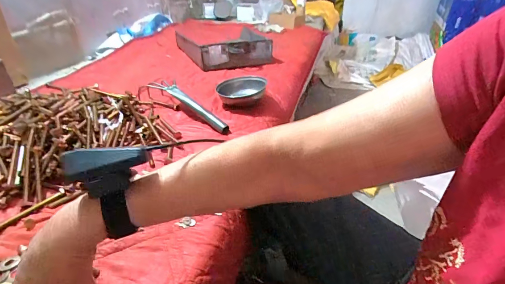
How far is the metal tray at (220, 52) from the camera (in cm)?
112.9
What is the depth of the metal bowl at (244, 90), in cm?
79.3
